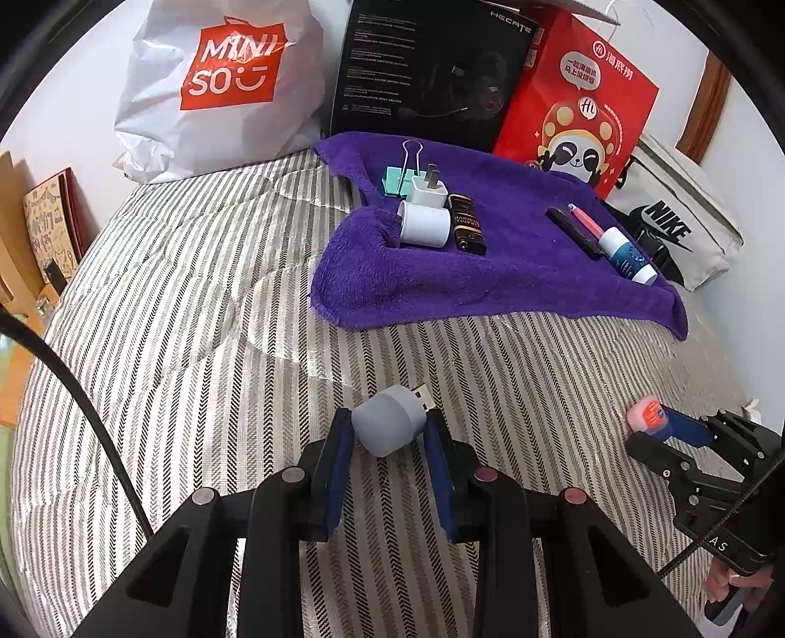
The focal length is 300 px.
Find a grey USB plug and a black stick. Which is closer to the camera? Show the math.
Grey USB plug: at (390, 426), depth ≈ 10.8 cm
Black stick: at (574, 232), depth ≈ 26.3 cm
Comparison: 10.8 < 26.3
Closer: grey USB plug
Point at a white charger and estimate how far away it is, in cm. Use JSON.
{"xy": [428, 190], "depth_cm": 19.8}
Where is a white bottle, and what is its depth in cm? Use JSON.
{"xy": [628, 255], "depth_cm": 23.5}
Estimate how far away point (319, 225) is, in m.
0.204
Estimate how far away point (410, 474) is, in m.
0.118
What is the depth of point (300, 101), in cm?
21.9
